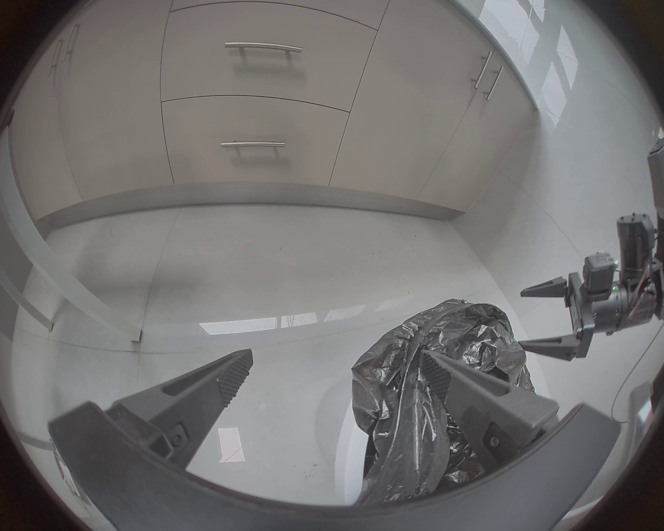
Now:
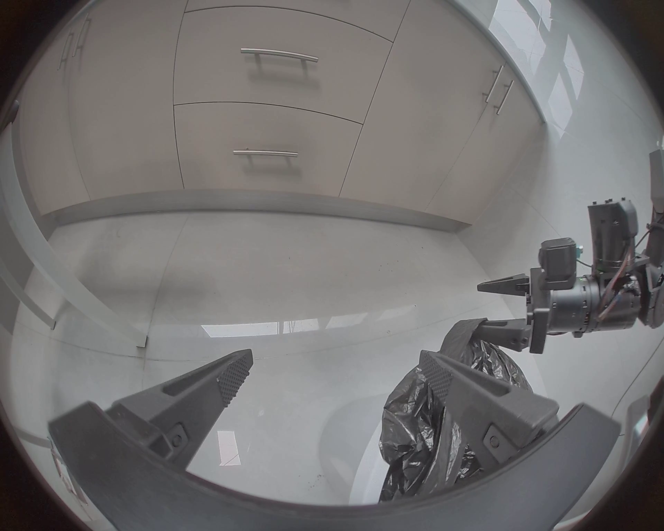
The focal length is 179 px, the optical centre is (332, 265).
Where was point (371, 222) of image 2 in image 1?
[363, 211]
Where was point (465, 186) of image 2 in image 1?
[457, 173]
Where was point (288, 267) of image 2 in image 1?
[279, 257]
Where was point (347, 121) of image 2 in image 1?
[334, 109]
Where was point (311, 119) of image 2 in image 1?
[297, 109]
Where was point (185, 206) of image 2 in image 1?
[176, 201]
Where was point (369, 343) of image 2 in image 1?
[361, 330]
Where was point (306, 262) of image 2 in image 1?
[297, 252]
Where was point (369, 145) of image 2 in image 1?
[357, 132]
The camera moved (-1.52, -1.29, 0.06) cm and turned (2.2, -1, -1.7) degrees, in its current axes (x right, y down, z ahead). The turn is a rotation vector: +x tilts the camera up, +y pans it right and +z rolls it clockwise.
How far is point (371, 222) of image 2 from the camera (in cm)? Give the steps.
Match in image 1: (363, 211)
Lens distortion: small
With the camera's turn undone = (363, 211) rotated by (-2.2, 1, 1.7) degrees = (367, 219)
Disparity in x = 367 - 371 = -4 px, too small to triangulate
Depth ≈ 71.4 cm
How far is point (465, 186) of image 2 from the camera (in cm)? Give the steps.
Match in image 1: (457, 173)
Lens distortion: too large to triangulate
Depth ≈ 59.5 cm
